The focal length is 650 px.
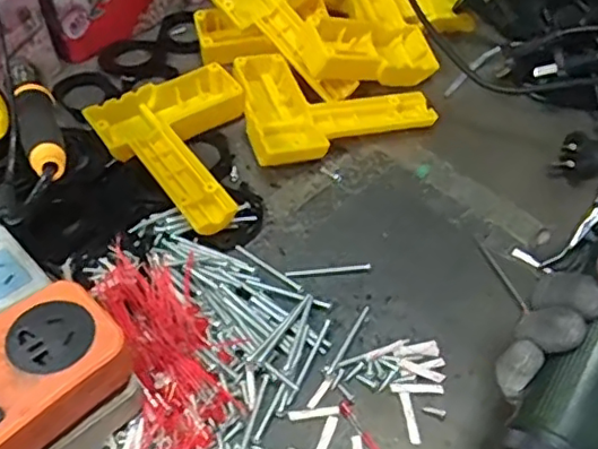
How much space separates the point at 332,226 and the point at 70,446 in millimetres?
220

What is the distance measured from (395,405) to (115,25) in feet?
1.35

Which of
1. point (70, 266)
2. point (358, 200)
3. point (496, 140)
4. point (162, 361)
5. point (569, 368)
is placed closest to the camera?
point (569, 368)

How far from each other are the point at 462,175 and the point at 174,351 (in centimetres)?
25.4

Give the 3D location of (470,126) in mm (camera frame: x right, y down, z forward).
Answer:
(140, -80, 532)

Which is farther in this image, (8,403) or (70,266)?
(70,266)

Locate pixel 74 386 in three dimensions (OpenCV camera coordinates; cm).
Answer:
(-10.7, 7.7, 30.5)

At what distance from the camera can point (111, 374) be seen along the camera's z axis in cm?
32.2

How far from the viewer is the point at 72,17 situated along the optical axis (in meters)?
0.54

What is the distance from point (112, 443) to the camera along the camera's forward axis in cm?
34.5

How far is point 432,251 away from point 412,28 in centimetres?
21.8

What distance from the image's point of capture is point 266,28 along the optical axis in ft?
1.79

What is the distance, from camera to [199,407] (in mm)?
359

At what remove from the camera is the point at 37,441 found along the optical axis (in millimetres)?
300

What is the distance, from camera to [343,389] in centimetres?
37.7

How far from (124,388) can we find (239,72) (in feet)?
0.92

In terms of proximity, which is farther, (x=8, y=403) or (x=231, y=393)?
(x=231, y=393)

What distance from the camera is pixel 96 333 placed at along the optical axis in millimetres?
320

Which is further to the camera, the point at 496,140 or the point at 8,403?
the point at 496,140

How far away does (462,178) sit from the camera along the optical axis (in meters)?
0.49

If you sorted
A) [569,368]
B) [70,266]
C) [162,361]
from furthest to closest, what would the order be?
1. [70,266]
2. [162,361]
3. [569,368]

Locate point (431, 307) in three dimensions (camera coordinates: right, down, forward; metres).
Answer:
(0.085, 0.053, 0.418)

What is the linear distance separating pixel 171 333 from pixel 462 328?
0.18 meters
